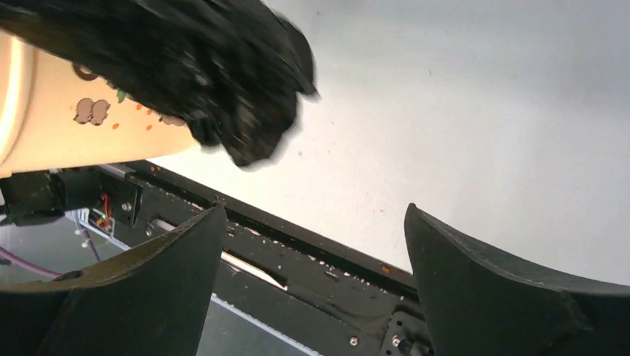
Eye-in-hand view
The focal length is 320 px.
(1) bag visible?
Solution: Yes.
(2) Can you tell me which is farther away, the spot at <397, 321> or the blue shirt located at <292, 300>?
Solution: Not visible.
